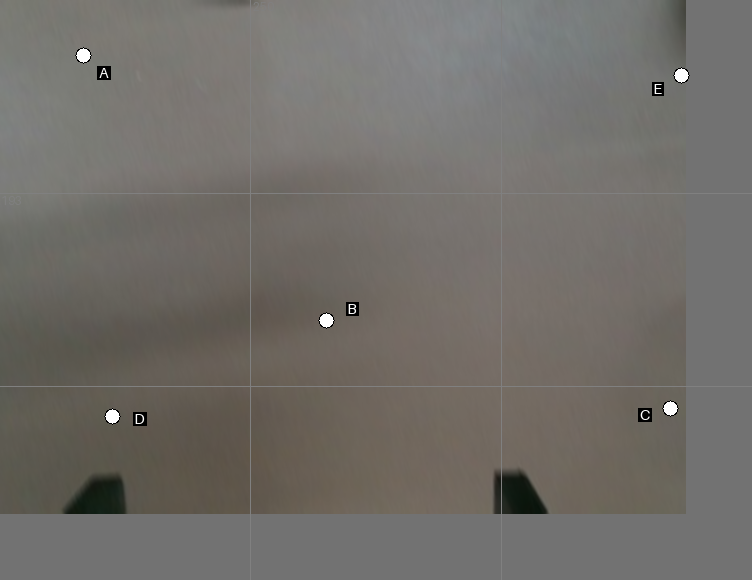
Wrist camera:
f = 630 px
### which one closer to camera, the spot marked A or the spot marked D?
spot marked A

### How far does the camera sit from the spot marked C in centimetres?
59.1

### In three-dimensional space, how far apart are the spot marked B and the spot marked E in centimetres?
37.4

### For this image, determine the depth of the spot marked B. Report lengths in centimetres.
58.5

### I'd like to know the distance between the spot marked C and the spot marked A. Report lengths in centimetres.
62.5

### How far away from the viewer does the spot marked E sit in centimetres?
51.7

